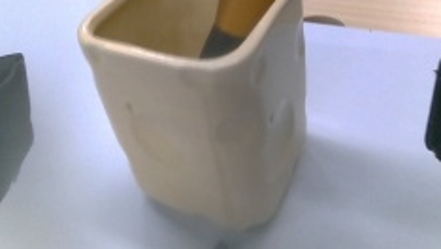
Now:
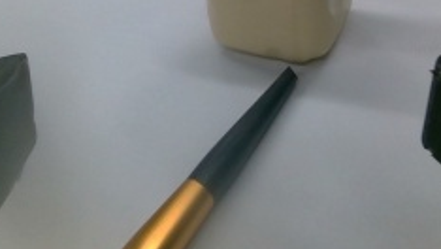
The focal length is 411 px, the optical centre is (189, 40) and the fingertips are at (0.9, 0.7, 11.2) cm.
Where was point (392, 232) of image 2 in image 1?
out of view
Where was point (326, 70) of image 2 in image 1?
[271, 241]
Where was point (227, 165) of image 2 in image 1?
out of view
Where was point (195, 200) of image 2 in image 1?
out of view
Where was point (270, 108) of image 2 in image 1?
out of view
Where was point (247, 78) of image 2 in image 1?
[176, 244]
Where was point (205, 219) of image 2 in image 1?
out of view
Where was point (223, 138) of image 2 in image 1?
out of view
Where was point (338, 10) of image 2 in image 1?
[279, 172]
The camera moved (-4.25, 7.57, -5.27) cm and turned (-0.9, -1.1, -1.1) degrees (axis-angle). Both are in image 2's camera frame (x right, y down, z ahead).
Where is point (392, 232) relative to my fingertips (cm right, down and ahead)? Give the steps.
In image 1: out of view, so can't triangulate
Depth: about 16.1 cm
Right of the camera: about 8.1 cm
Down from the camera: about 7.6 cm
Offset = (right, down, depth) - fingertips = (8.1, 7.6, 16.1) - (0.9, 0.7, 11.2) = (7.2, 6.9, 4.9) cm
Between the fingers? no
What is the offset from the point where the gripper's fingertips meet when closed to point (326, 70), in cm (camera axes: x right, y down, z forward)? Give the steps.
In image 1: (271, 241)
Lens distortion: small
Corrected for the turn = (271, 241) rotated by (0.9, 1.1, 1.1) degrees = (275, 235)
Parallax in y = 235 - 70 = 165 px
Pixels from centre = 235 - 40 = 195 px
Depth = (focal length * move down - pixels from centre * move ahead) / parallax = (411 * 7.57 - 195 * (-5.27)) / 165 = (3111.27 - (-1027.65)) / 165 = 4138.92 / 165 = 25.1 cm
Right of the camera = (x - centre x) * depth / focal length = (326 - 189) * 25.1 / 411 = 8.4 cm
Down from the camera = (y - centre y) * depth / focal length = (70 - 40) * 25.1 / 411 = 1.8 cm
Offset = (right, down, depth) - fingertips = (8.4, 1.8, 25.1) - (0.9, 0.7, 11.2) = (7.5, 1.1, 13.9) cm
Between the fingers? no
